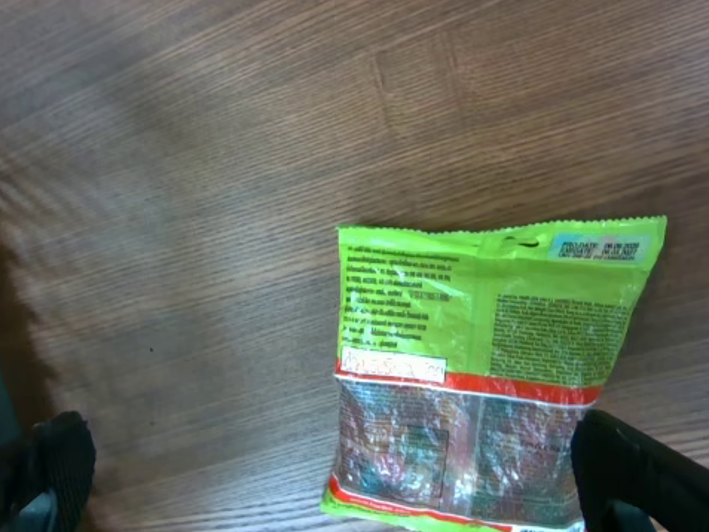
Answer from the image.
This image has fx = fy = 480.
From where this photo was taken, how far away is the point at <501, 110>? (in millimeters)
238 mm
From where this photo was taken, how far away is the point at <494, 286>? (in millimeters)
222 mm
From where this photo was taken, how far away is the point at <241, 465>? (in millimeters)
277 mm
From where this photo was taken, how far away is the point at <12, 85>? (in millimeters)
263 mm
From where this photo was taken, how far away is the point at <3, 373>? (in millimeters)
284 mm
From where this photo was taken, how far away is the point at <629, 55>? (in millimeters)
230 mm
